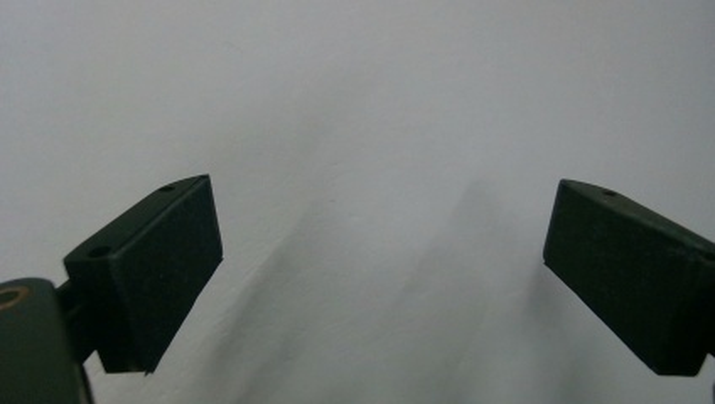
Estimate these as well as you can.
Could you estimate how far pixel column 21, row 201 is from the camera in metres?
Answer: The depth of pixel column 21, row 201 is 0.138 metres.
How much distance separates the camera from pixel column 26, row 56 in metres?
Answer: The camera sees pixel column 26, row 56 at a depth of 0.169 metres.
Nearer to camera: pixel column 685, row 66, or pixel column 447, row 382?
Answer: Of pixel column 685, row 66 and pixel column 447, row 382, the lower depth value goes to pixel column 447, row 382.
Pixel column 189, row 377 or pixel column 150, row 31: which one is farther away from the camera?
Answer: Of pixel column 189, row 377 and pixel column 150, row 31, the camera is farther from pixel column 150, row 31.
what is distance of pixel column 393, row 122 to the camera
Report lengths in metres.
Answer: The camera is separated from pixel column 393, row 122 by 0.142 metres.
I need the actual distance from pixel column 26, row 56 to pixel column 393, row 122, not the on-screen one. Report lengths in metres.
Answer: As the crow flies, pixel column 26, row 56 to pixel column 393, row 122 is 0.173 metres.
